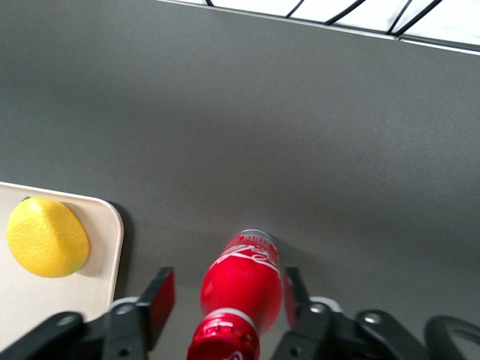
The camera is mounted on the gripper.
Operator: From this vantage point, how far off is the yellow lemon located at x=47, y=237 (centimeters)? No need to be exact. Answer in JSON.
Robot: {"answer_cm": 26}
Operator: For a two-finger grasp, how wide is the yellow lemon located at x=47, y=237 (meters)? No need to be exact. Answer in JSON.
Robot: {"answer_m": 0.08}
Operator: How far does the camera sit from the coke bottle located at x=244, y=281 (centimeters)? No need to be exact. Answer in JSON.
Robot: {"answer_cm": 15}
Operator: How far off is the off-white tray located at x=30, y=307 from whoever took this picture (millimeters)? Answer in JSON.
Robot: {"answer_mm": 304}
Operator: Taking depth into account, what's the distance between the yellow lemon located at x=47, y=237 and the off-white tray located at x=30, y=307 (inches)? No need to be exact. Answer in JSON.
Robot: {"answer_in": 4}
